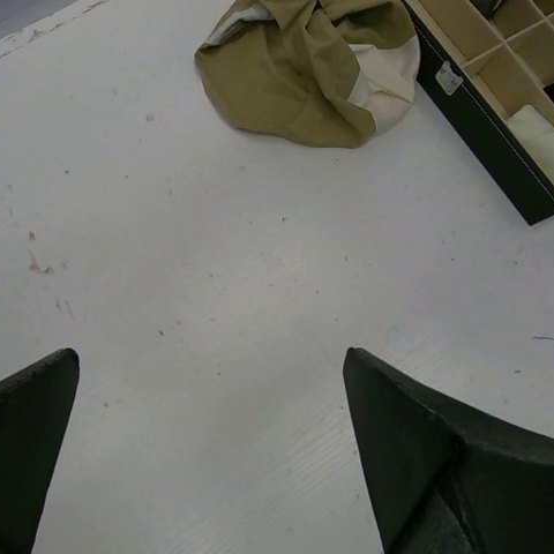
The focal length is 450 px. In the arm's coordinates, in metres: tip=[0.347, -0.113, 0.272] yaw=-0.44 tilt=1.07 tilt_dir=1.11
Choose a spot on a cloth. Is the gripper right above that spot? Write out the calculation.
Cloth: at (307, 72)
Spot straight below the gripper: (211, 375)
Offset right in the image ≈ 0.092 m
Offset up in the image ≈ 0.297 m
Image right, in the arm's axes = (cos(yaw), sin(yaw)) = (cos(-0.44), sin(-0.44)) = (0.905, -0.426)
Image up, in the arm's axes = (-sin(yaw), cos(yaw)) = (0.426, 0.905)
Move = offset right * image right + offset up * image up = 0.092 * (0.905, -0.426) + 0.297 * (0.426, 0.905) = (0.210, 0.230) m
New position = tip + move = (0.347, -0.113) + (0.210, 0.230) = (0.557, 0.117) m
Length of the move = sqrt(0.210^2 + 0.230^2) = 0.311 m
Lined up (within 0.02 m)? 0.311 >= 0.02, so no
